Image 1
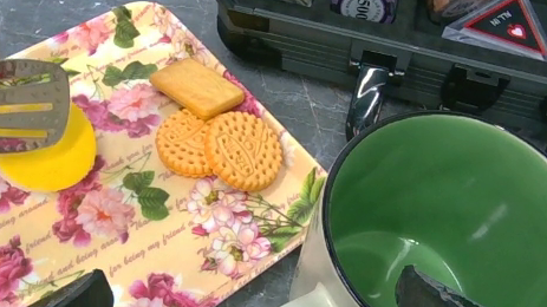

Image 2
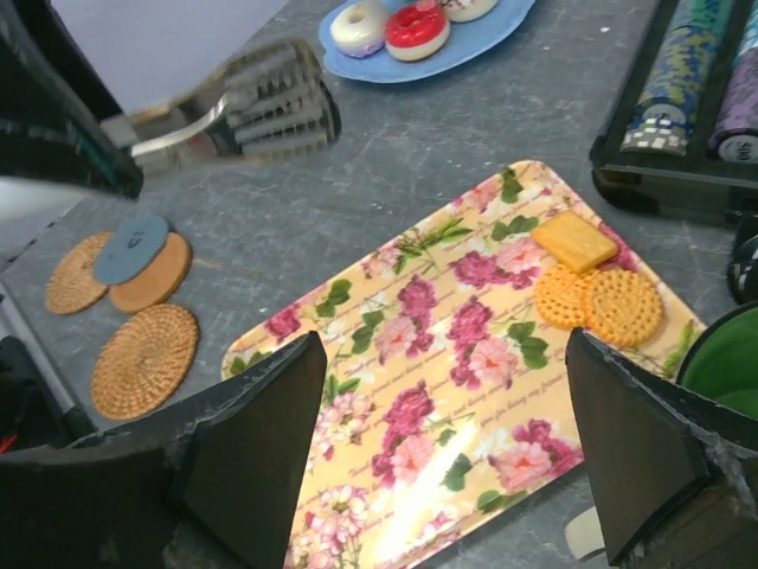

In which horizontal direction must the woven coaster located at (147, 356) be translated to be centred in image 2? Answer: right
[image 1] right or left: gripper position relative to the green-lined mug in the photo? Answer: left
